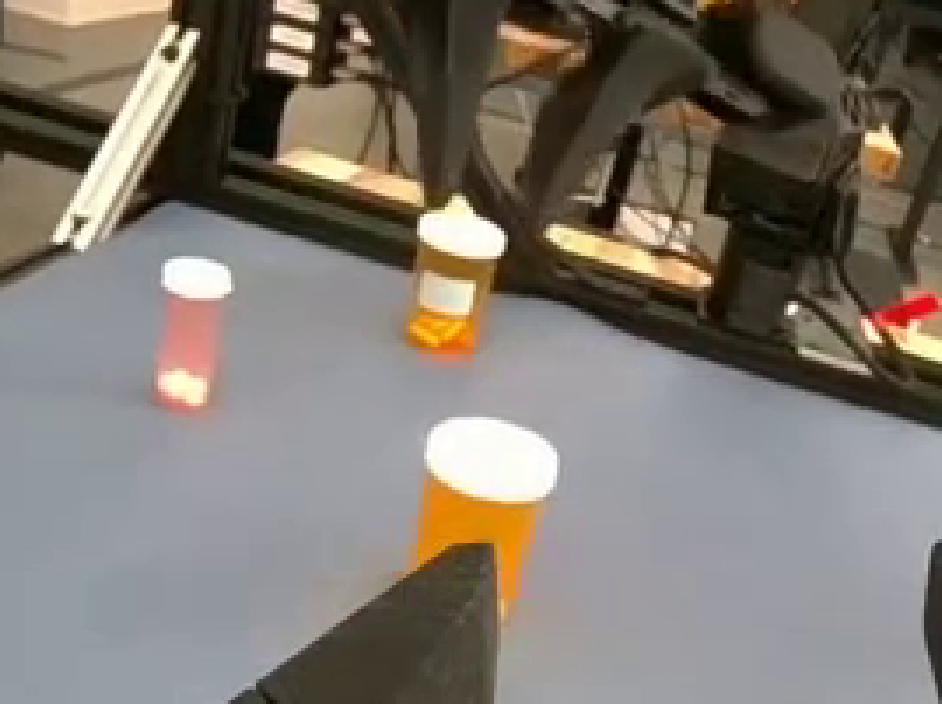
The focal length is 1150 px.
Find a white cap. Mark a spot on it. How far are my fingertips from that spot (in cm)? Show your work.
Where the fingertips would meet: at (747, 602), depth ≈ 10.9 cm
White cap: at (488, 457), depth ≈ 39.1 cm
Ahead = object depth − fingertip depth = 39.1 − 10.9 = 28.2 cm
Right of the fingertips ≈ -6.1 cm
Down from the fingertips ≈ -0.2 cm
Total distance = √(ahead² + right² + down²) = √(28.2² + (-6.1)² + (-0.2)²) = 28.9 cm
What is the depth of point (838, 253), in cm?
69.2
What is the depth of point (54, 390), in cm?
47.2
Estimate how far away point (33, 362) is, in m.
0.488
